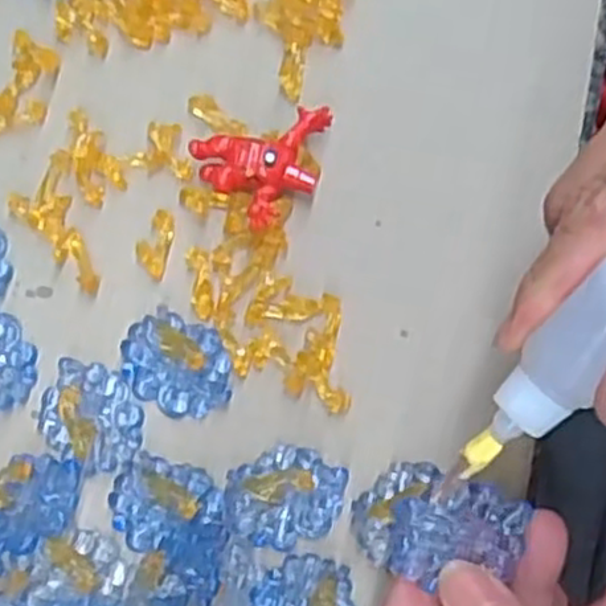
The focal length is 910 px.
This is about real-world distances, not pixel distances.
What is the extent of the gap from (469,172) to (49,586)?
0.649 feet

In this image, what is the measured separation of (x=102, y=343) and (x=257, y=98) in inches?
4.13

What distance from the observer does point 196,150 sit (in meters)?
0.31

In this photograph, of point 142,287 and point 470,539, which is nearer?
point 470,539

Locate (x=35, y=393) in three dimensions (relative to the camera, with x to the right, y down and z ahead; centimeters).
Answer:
(-8.8, 3.0, 29.4)

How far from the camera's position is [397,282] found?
1.020ft

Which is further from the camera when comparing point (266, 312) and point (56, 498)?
point (266, 312)

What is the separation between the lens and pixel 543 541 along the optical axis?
0.834ft

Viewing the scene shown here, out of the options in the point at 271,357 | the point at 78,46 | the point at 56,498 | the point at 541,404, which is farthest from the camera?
the point at 78,46

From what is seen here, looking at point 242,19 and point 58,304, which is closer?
point 58,304

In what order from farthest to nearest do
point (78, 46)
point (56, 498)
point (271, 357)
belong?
point (78, 46) → point (271, 357) → point (56, 498)

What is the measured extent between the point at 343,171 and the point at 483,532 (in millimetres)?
137

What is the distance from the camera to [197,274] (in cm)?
31.1

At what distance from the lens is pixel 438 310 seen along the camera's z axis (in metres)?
0.31

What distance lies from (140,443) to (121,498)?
1.9 centimetres

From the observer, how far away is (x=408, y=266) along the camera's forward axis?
31.3cm

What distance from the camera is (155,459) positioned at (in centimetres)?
28.5

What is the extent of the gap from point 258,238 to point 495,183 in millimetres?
85

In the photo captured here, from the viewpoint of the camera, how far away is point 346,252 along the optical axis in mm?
315

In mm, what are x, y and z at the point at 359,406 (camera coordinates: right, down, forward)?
(18, 34, 298)

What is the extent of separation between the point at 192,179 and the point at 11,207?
6.2 cm

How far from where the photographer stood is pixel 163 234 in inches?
12.31

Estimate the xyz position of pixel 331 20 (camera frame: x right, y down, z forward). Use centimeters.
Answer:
(0.9, -9.9, 33.6)
